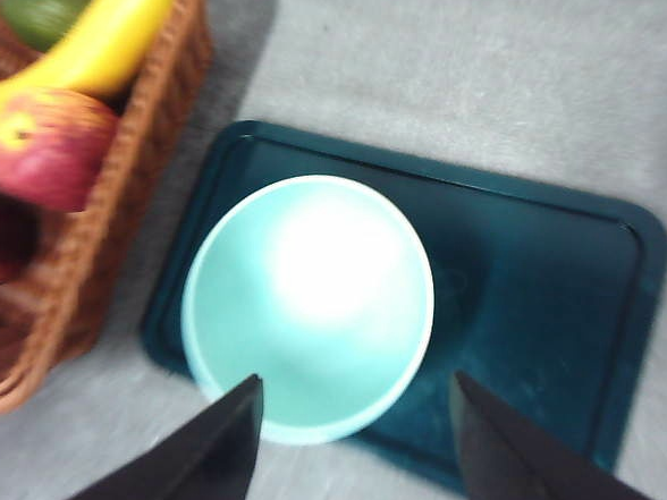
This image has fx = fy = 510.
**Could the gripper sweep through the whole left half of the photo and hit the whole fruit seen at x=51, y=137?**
yes

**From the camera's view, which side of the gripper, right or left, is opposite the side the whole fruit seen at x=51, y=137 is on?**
right

